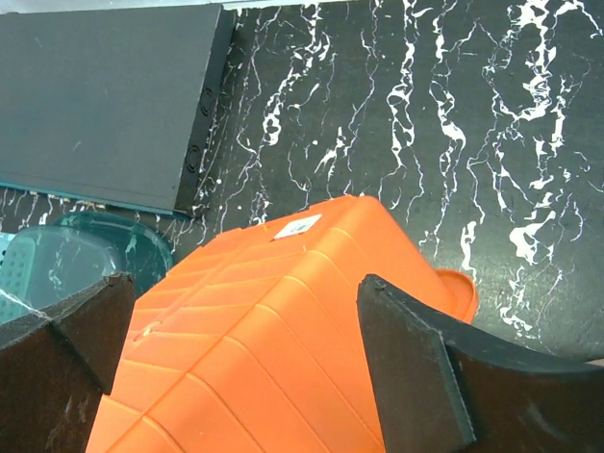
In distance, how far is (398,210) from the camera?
486mm

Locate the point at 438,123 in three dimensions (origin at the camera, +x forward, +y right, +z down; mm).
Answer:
(492, 154, -117)

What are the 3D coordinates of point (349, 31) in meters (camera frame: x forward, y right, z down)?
(0.542, 0.059, -0.249)

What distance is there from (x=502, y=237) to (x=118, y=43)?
0.565 meters

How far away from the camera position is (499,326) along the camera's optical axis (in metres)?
0.439

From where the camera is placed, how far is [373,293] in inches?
5.09

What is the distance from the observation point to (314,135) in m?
0.528

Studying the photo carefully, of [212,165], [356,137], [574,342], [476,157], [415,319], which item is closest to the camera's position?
[415,319]

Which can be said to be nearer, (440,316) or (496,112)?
(440,316)

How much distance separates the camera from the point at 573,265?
432 mm

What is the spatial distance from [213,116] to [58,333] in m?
0.515

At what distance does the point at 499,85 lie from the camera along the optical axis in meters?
0.482

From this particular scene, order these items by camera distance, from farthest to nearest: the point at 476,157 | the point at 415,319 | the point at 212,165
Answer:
the point at 212,165, the point at 476,157, the point at 415,319

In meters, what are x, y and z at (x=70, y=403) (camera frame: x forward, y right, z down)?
(0.095, -0.056, 0.043)

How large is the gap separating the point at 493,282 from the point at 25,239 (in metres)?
0.572

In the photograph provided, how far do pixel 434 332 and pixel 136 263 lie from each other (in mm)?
541

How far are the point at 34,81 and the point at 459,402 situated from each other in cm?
75.2

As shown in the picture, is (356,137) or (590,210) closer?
(590,210)

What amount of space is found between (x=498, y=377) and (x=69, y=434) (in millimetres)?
95

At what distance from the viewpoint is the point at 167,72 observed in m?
0.551

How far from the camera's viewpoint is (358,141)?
0.513 metres

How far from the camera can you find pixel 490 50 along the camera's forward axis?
1.613 ft

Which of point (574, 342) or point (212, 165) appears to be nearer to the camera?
point (574, 342)
